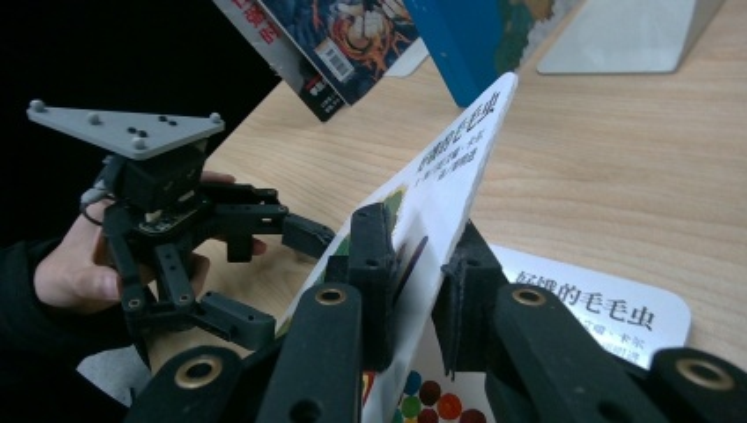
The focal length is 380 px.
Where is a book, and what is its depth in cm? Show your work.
Position in the image: (296, 73)
Opposite edges: (268, 62), (291, 42)
Apparent span = √((291 - 268)² + (62 - 42)²) = 30 px
Actual span ≈ 2.9 cm
Depth = focal length × actual span / apparent span = 380 × 2.9 / 30 = 36.7 cm
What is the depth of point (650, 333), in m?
0.131
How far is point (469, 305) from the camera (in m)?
0.075
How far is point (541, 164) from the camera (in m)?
0.214
